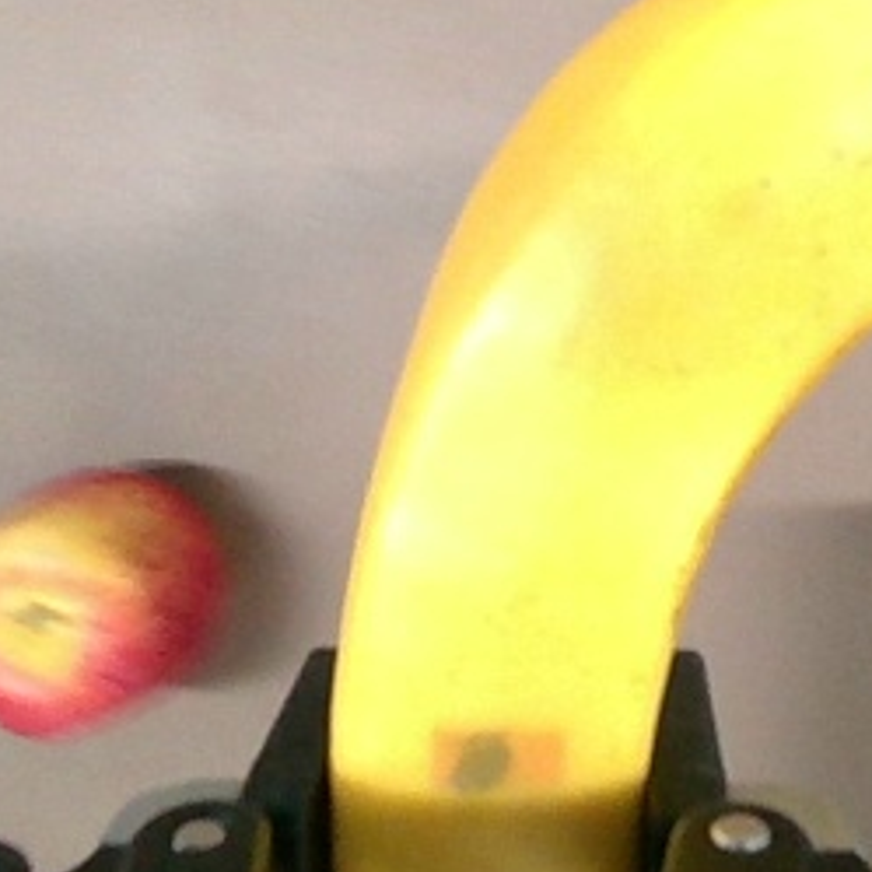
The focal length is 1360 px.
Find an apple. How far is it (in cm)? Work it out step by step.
Pixel: (78, 604)
Opposite edges: (24, 498), (141, 698)
Span in the image = √((141 - 24)² + (698 - 498)²) = 232 px
True span ≈ 6.5 cm
Depth = focal length × true span / span in the image = 1360 × 6.5 / 232 = 38.1 cm
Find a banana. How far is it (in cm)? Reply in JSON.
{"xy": [842, 106], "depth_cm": 12.1}
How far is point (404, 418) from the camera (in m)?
0.129
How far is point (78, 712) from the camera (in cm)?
37.0
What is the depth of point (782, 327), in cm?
12.4
